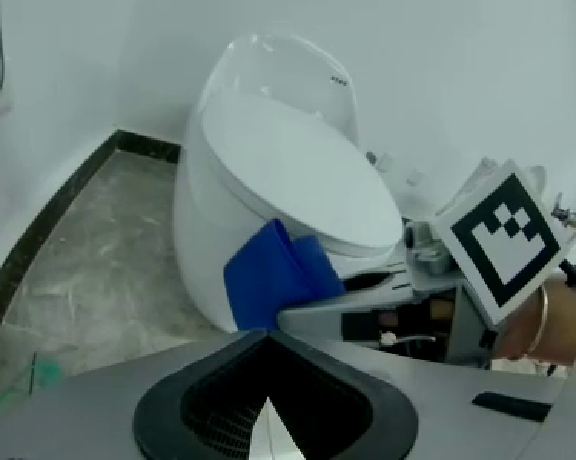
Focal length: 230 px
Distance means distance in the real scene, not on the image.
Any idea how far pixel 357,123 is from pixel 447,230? The distance is about 56.3 centimetres.
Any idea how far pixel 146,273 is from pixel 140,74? The distance is about 72.8 centimetres.
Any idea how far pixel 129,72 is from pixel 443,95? The distance is about 140.7 centimetres.
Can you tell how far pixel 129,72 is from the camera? Depth: 63.0 centimetres.
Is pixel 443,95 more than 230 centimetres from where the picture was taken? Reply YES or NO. NO
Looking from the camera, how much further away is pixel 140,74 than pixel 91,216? Around 10.0 centimetres deeper.
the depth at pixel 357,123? About 58.7 centimetres.
